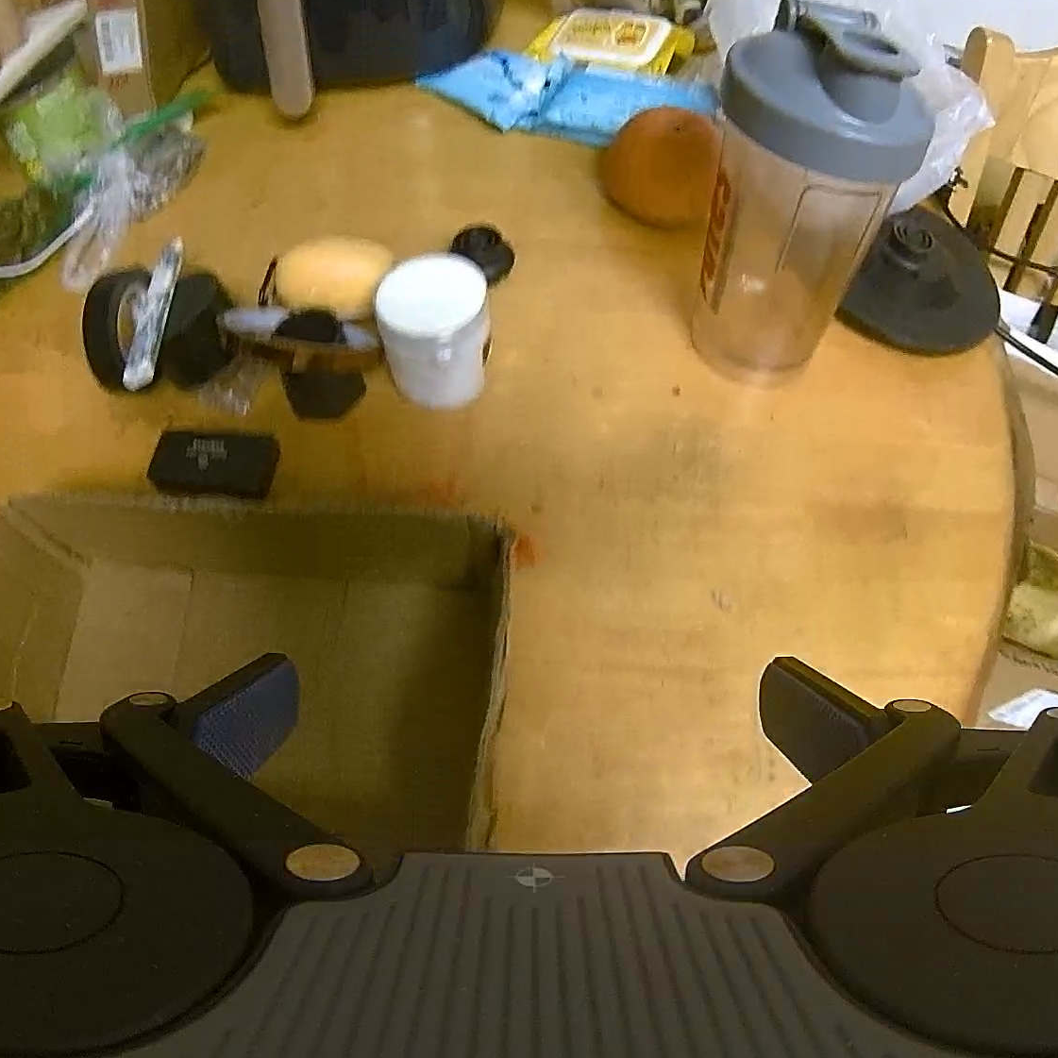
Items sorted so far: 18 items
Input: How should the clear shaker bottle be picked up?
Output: Grip it gently around its body and keep it upright.
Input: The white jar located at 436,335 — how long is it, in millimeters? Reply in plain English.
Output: Along its longest axis, the white jar located at 436,335 measures 78 millimeters.
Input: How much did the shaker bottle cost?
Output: Can't tell from the photo.
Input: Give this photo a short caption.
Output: Gripper over a cluttered wooden table
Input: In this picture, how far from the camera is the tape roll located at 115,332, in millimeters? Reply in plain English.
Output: The distance between the lens and the tape roll located at 115,332 is 320 millimeters.
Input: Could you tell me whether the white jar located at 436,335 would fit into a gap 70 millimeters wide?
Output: Yep.
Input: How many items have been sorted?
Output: 18 items have been sorted so far.
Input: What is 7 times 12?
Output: 7 times 12 is 84.
